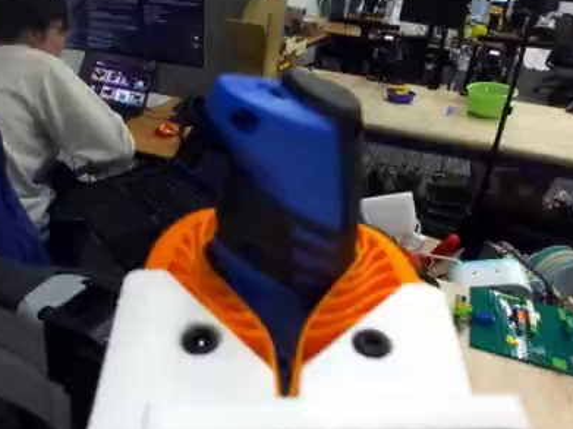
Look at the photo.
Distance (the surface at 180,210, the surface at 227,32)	1.47 metres
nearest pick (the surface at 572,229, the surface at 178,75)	the surface at 572,229
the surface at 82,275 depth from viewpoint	0.44 metres
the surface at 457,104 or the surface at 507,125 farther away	the surface at 457,104
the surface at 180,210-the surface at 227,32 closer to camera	the surface at 180,210
